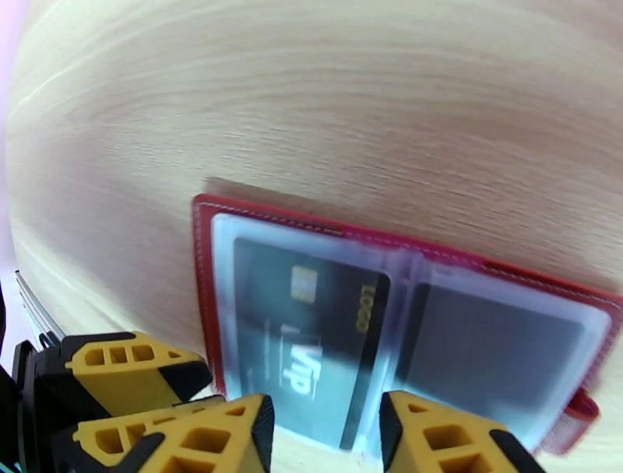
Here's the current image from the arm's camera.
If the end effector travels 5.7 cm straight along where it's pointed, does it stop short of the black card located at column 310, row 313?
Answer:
No
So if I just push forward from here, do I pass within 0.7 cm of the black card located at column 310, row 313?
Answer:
No
